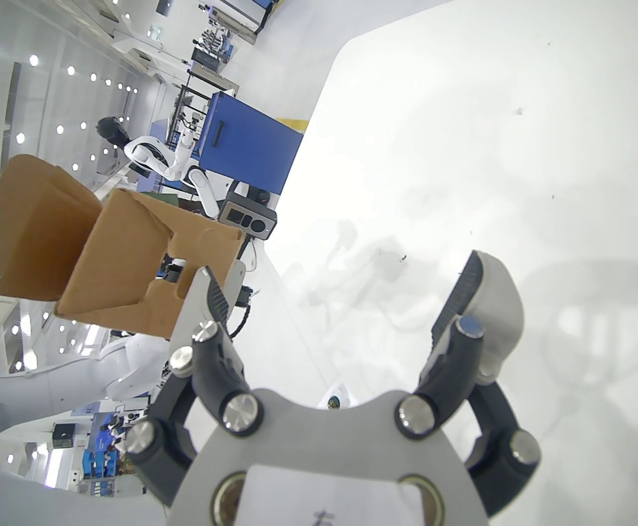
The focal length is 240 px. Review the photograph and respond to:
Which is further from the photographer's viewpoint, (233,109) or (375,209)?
(233,109)

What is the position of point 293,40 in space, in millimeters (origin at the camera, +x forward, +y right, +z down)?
(3154, -458, -2930)

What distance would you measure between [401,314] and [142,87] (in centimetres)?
729.4

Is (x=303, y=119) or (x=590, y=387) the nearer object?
(x=590, y=387)

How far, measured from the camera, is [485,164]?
27.3 centimetres

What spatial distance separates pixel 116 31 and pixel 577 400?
769.3 centimetres

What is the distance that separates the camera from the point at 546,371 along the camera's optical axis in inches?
7.78

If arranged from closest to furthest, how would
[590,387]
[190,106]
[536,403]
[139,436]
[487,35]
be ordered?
[139,436] → [590,387] → [536,403] → [487,35] → [190,106]

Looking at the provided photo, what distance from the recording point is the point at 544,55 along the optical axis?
9.52 inches

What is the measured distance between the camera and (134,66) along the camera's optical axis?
15.544ft

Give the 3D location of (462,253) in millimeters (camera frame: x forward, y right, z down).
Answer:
(273, 154, -1)

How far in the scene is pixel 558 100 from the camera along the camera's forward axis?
0.226m

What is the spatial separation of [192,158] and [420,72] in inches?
93.09

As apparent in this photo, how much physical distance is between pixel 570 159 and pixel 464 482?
291mm

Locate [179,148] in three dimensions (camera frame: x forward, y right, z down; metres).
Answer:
(1.968, -1.255, -0.897)

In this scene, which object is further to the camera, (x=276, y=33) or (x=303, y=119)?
(x=276, y=33)

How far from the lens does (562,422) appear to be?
0.181 meters

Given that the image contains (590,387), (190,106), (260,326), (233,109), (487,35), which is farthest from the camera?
(190,106)

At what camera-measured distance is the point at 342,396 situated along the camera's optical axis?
0.750 m

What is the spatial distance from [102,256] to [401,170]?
36.3cm

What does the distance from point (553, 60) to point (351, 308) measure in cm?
38.6

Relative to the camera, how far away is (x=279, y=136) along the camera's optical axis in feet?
4.825

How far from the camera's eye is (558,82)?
0.228m
